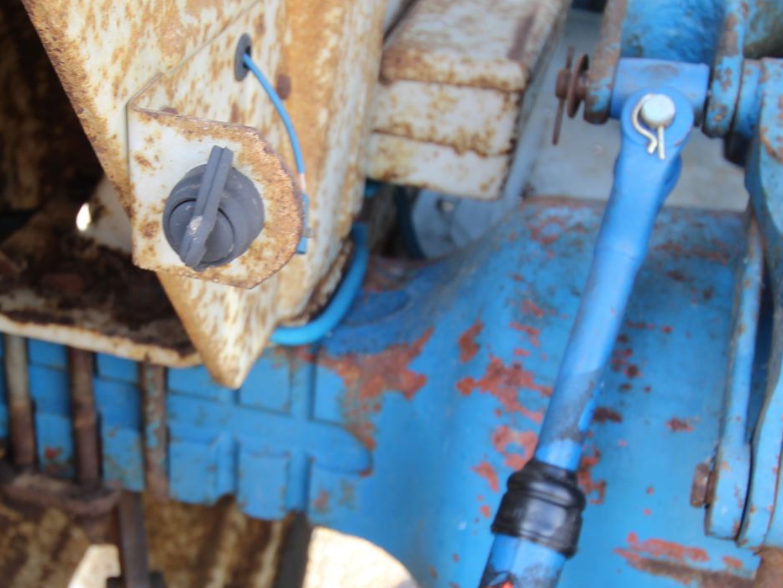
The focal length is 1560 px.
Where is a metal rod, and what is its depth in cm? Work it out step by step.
Position in the image: (609, 280)
Edge pixels: (551, 463), (667, 96)
Apparent size = √((667 - 551)² + (463 - 96)²) = 385 px
Actual size ≈ 19.9 cm
Distance = focal length × actual size / apparent size = 1560 × 19.9 / 385 = 80.6 cm
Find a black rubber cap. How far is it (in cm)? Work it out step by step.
Position in the image: (543, 507)
Edge pixels: (509, 479), (576, 537)
Apparent size = √((576 - 509)² + (537 - 479)²) = 89 px
Actual size ≈ 4.4 cm
Distance = focal length × actual size / apparent size = 1560 × 4.4 / 89 = 77.1 cm
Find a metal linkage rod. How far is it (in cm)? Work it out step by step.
Position in the image: (18, 402)
Edge pixels: (12, 335), (25, 468)
Apparent size = √((25 - 12)² + (468 - 335)²) = 134 px
Actual size ≈ 8.9 cm
Distance = focal length × actual size / apparent size = 1560 × 8.9 / 134 = 103.6 cm
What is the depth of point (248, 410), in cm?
100.0
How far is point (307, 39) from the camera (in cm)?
85.1
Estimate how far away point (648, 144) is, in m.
0.819
